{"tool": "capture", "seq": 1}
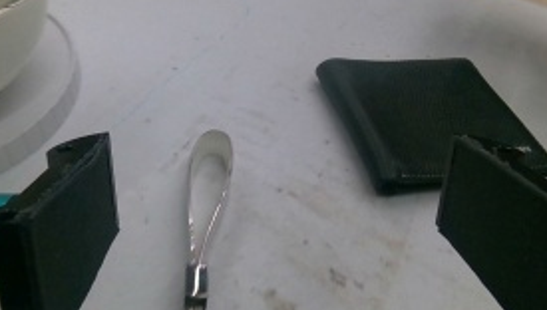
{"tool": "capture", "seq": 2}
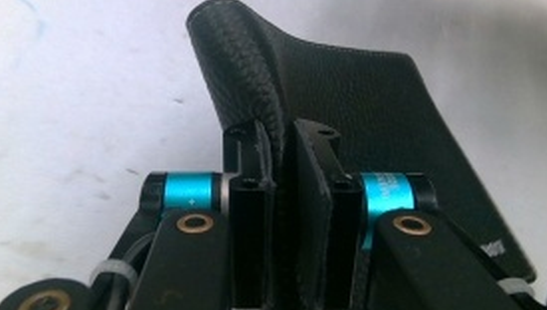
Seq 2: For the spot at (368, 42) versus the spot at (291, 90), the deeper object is the spot at (368, 42).
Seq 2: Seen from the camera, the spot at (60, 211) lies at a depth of 15.3 cm.
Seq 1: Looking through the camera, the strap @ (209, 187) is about 21.3 cm away.
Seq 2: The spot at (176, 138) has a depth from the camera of 18.1 cm.
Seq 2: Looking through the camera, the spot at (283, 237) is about 10.3 cm away.
